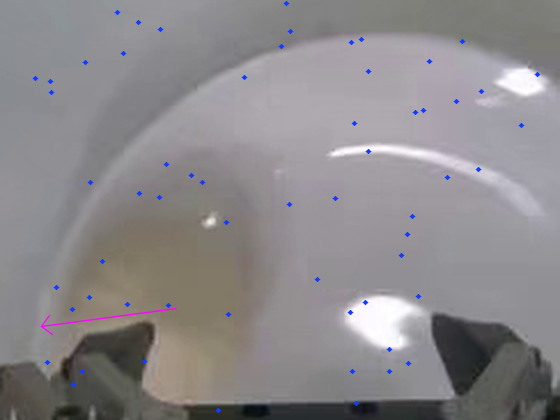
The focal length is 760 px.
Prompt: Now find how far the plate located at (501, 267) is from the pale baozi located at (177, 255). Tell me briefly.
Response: 15.2 cm or so.

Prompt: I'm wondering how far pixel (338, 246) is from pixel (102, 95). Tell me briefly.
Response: Straight line: 13.4 cm.

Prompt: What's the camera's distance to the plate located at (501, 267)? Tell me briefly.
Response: Estimated at 36.0 cm.

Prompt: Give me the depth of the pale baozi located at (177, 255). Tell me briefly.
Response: Maybe 34.6 cm.

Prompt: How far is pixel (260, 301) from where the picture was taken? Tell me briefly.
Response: About 35.7 cm.

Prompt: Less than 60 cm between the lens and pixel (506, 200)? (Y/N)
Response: Y

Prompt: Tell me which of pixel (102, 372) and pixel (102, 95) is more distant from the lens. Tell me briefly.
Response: Pixel (102, 95), it's more distant.

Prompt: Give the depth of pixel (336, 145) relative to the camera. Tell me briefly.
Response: Around 35.1 cm.

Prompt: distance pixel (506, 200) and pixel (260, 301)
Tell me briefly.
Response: Somewhere around 12.5 cm.

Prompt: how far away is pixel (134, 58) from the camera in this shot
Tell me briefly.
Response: It's roughly 36.1 cm from the lens.

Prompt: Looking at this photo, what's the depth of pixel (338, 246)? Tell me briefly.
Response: Roughly 35.8 cm from the viewpoint.

